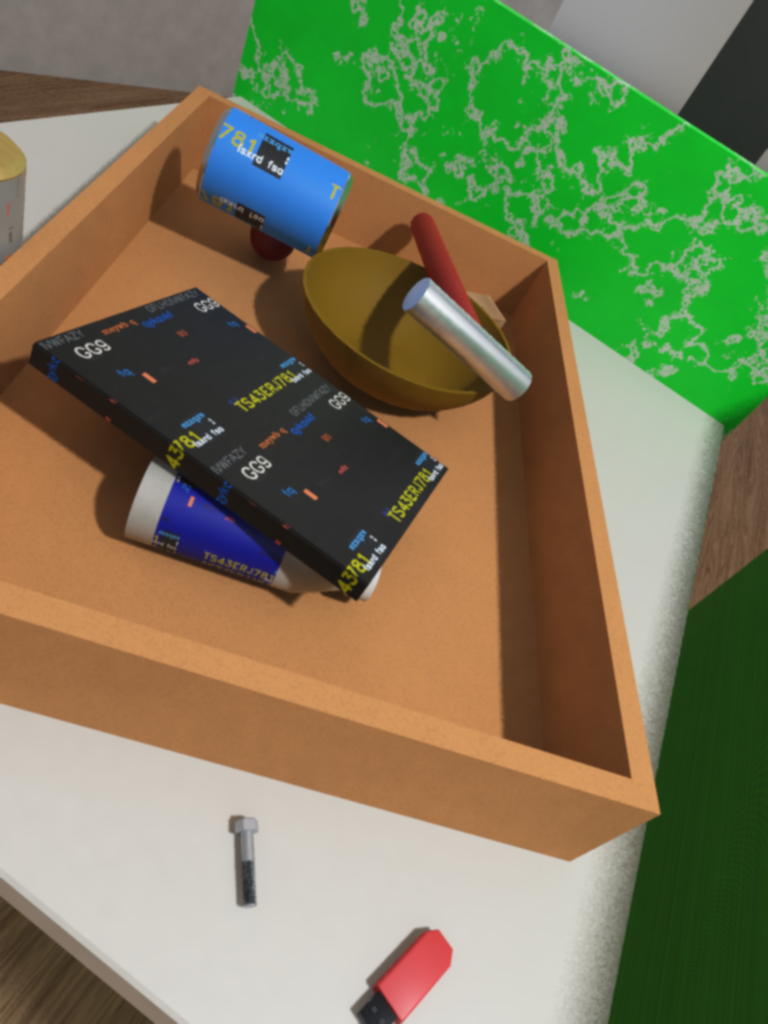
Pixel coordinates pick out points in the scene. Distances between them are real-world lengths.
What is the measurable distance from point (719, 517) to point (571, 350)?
88.23 inches

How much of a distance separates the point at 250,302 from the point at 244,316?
0.024 metres

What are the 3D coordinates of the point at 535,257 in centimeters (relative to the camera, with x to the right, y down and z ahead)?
(16.2, -27.1, 74.4)

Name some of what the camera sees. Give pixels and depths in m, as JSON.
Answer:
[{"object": "USB stick", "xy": [408, 980], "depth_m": 0.303}, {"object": "can", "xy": [272, 182], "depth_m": 0.540}]

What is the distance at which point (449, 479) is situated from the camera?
55.1 centimetres

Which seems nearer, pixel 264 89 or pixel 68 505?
pixel 68 505

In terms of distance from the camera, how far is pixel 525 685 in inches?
17.49

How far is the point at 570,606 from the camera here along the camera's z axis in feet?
1.467

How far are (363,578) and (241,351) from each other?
0.187 m

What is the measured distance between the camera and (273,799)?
337 mm

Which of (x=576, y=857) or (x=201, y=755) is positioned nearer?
(x=201, y=755)

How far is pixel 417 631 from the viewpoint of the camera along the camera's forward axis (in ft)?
1.435

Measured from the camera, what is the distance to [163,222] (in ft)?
2.052

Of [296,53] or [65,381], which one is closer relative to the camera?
[65,381]

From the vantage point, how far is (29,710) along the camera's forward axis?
31.8 cm

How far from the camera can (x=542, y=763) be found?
1.054ft

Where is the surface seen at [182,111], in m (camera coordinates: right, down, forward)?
(-0.179, -0.355, 0.620)

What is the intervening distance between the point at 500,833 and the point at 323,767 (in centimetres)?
10.6
